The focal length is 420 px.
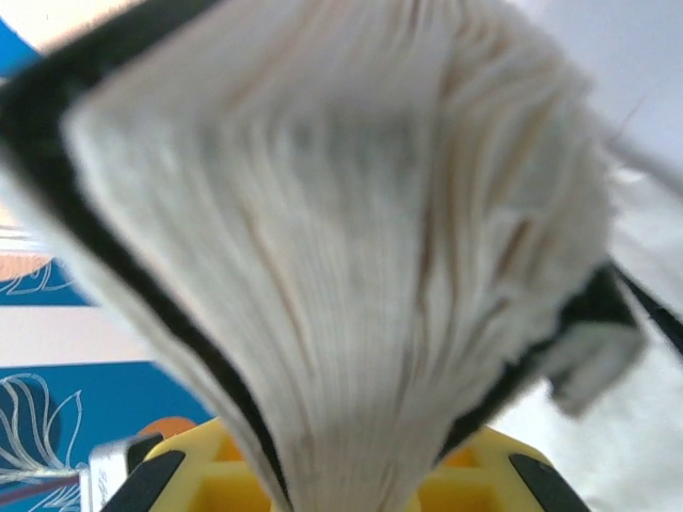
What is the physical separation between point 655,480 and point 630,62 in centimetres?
25.6

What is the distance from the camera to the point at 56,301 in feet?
2.519

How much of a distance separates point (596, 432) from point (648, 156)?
6.85 inches

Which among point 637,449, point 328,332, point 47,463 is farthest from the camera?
point 47,463

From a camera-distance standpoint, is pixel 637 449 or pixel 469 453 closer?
pixel 469 453

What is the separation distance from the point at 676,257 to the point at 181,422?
783 millimetres

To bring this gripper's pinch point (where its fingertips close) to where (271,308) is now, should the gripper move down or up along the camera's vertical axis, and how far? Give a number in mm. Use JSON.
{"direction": "up", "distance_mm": 27}

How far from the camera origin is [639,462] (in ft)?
0.721

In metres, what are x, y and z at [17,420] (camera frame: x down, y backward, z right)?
(0.267, -0.663, -0.513)

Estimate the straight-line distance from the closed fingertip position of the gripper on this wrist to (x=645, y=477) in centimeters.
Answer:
21.6

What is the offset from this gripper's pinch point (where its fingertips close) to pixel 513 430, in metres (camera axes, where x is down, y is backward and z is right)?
(0.082, -0.181, 0.115)

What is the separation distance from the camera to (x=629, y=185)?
26.3 cm

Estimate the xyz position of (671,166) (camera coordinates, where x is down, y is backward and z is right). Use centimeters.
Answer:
(-5.3, -25.2, 20.3)

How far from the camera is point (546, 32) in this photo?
340 millimetres

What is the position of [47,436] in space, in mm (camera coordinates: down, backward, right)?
(297, -673, -473)

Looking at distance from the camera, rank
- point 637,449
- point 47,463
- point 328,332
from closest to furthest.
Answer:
point 328,332 < point 637,449 < point 47,463

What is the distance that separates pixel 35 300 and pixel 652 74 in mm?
921

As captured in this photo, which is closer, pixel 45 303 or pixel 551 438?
pixel 551 438

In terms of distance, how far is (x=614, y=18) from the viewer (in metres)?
0.290

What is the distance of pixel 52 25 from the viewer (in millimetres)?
435

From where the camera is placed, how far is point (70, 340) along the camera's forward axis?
75.3 cm

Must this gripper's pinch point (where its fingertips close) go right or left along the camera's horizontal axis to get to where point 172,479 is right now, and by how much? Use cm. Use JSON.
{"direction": "left", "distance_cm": 2.4}

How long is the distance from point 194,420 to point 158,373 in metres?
0.112

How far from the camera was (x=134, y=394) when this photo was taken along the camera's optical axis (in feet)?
2.489

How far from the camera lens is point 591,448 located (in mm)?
238

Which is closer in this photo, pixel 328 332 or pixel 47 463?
pixel 328 332

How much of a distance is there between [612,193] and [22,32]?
0.571m
